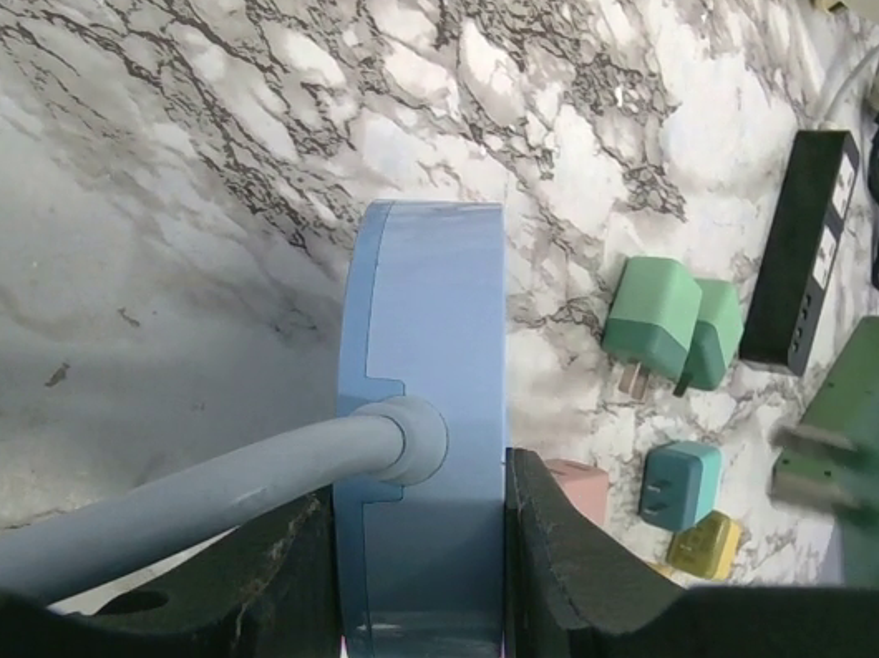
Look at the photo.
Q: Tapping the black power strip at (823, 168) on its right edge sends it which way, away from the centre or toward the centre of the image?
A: toward the centre
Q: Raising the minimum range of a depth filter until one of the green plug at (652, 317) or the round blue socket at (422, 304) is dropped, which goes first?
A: the round blue socket
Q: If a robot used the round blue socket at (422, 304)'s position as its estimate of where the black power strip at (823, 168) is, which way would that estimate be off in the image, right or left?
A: left
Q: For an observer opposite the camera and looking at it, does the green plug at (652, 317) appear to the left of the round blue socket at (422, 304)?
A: yes
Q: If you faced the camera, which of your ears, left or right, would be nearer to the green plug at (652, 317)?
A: left
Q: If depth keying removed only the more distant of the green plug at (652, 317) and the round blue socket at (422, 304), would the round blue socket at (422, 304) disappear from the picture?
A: no
